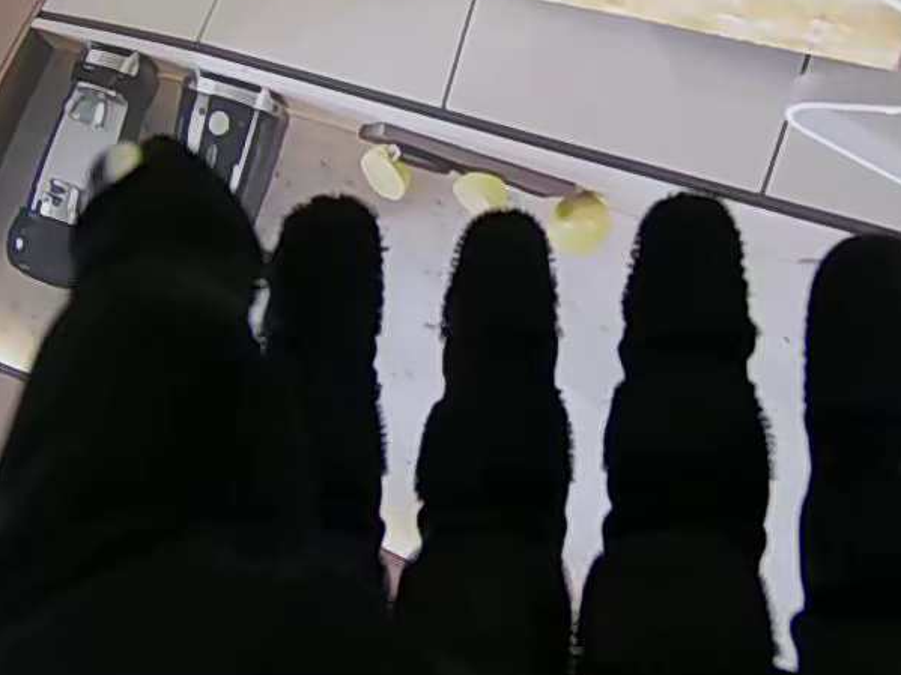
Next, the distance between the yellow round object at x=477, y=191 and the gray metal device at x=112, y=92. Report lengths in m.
0.346 m
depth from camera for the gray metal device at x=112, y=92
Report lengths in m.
0.698 m
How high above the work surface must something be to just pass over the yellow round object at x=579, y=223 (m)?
0.152 m
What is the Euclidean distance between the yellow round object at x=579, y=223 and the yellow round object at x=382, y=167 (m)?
0.160 m
